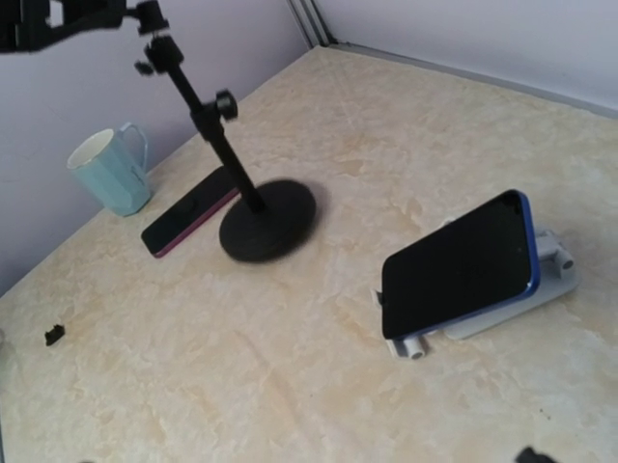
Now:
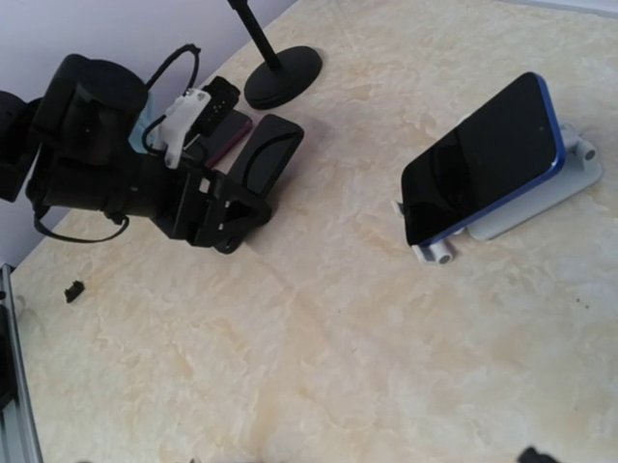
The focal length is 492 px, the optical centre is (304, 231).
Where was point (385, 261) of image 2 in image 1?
[360, 349]
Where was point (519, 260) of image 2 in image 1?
[488, 364]
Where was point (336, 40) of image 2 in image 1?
[333, 106]
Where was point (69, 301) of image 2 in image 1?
[48, 344]
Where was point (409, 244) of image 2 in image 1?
[384, 337]
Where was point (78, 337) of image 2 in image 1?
[55, 383]
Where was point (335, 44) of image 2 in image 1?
[332, 111]
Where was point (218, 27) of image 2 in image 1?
[219, 77]
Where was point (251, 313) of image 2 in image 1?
[226, 384]
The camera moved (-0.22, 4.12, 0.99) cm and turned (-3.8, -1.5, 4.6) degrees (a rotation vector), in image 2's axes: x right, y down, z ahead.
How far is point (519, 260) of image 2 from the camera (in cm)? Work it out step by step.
In image 1: (488, 364)
Lens distortion: too large to triangulate
Depth by eye ≈ 32.4 cm
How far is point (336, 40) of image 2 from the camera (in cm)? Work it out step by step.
In image 1: (333, 106)
Lens distortion: too large to triangulate
Depth by eye ≈ 64.2 cm
